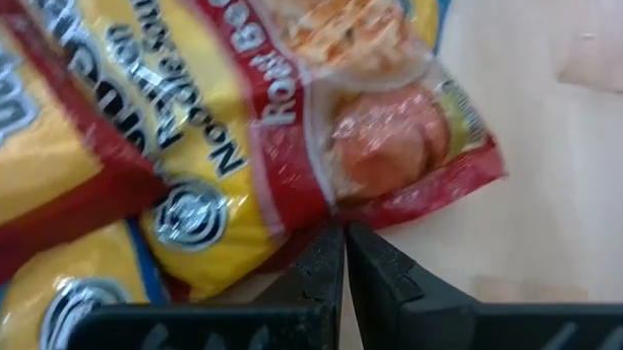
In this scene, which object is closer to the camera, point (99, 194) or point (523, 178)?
point (99, 194)

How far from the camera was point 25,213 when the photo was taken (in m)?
0.08

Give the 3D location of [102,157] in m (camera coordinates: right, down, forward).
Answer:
(-0.051, -0.004, 0.081)

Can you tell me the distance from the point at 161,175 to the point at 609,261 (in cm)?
16.0

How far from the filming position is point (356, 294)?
0.289ft

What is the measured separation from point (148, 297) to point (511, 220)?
4.99 inches

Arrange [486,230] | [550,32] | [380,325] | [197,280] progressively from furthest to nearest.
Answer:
[550,32]
[486,230]
[197,280]
[380,325]

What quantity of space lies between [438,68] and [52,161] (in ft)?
0.35

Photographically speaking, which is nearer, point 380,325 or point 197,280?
point 380,325

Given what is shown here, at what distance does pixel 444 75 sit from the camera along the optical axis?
0.10 meters

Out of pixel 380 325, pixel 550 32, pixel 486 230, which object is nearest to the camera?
pixel 380 325

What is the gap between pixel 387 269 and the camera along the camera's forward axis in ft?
0.23

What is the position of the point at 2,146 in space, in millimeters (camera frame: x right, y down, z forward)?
(-71, -7, 76)

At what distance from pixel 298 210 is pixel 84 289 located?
0.184 ft

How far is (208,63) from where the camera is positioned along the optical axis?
9.2cm

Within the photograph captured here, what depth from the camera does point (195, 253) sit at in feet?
0.30

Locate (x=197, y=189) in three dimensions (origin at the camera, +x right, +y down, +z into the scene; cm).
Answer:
(-3.1, 0.4, 8.9)

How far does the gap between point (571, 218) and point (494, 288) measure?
0.04 metres

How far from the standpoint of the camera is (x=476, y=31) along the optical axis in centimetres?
15.9

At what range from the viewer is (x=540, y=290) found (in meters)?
0.12

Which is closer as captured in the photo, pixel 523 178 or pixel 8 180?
pixel 8 180

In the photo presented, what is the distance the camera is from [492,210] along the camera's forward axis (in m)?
0.13

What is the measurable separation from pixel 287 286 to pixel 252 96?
5.1cm
